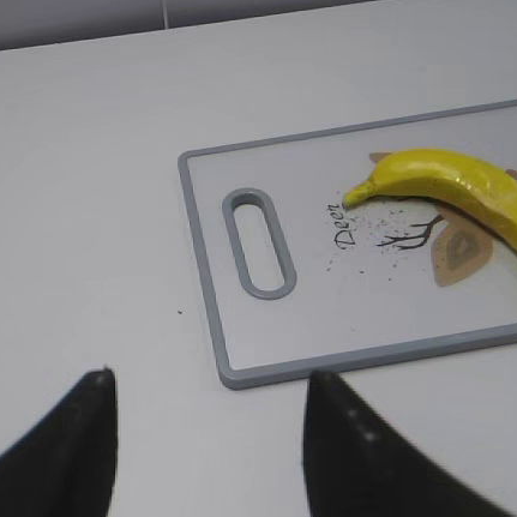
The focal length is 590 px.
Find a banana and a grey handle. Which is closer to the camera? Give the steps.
Banana: at (515, 210), depth ~ 40.8 cm
Grey handle: at (242, 197), depth ~ 47.7 cm
Depths: 40.8 < 47.7
Closer: banana
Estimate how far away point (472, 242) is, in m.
0.427
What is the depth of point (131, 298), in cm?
42.8
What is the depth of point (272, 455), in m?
0.345
